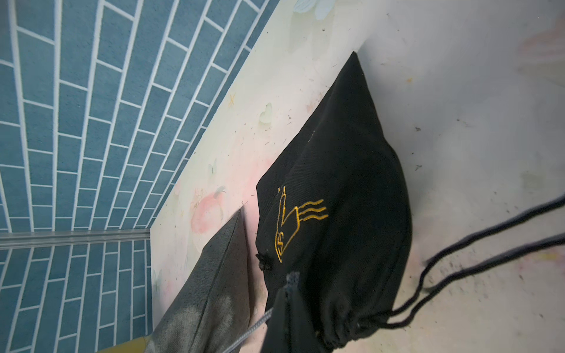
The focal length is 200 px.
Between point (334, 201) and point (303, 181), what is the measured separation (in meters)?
0.031

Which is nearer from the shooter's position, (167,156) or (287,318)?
(287,318)

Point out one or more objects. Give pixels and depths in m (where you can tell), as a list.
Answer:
- grey string (253, 327)
- black bag (336, 198): 0.136 m

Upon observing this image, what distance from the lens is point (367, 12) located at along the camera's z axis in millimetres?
227

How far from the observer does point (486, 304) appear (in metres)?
0.138

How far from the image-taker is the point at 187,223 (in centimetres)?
52.3

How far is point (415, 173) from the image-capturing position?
6.94 inches

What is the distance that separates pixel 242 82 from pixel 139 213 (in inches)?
24.18

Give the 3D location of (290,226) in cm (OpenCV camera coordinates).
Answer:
(0.4, 3.0, 14.8)

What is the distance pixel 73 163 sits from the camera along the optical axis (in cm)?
47.6

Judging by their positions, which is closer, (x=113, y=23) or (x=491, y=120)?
(x=491, y=120)

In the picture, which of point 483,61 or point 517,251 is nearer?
point 517,251

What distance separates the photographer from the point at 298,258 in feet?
0.445

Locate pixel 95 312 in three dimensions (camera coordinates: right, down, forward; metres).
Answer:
(-0.585, 0.373, 0.611)

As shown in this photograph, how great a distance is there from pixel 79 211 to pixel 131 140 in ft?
1.084

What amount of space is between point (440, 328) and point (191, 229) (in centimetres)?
50.1

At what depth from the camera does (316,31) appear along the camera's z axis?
0.916 ft

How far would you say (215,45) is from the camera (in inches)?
15.13
